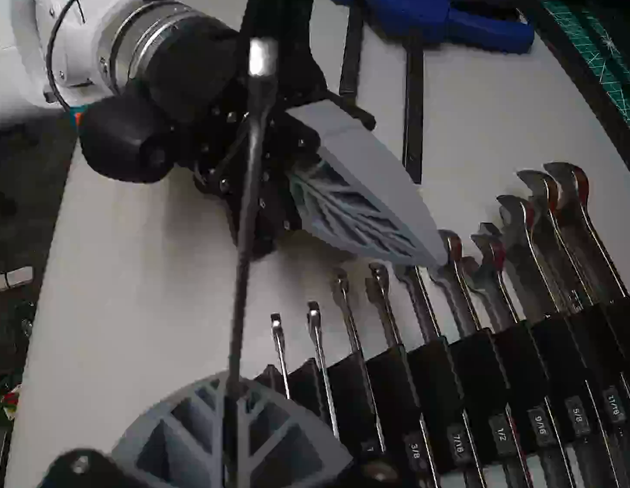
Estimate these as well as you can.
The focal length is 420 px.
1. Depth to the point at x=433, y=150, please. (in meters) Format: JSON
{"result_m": 0.294}
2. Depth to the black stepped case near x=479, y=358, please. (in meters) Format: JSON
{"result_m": 0.184}
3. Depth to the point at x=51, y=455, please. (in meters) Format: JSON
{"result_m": 0.191}
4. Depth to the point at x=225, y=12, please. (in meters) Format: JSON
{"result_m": 0.415}
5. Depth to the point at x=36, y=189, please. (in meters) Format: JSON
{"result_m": 1.509}
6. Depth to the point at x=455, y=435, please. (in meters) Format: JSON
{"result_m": 0.175}
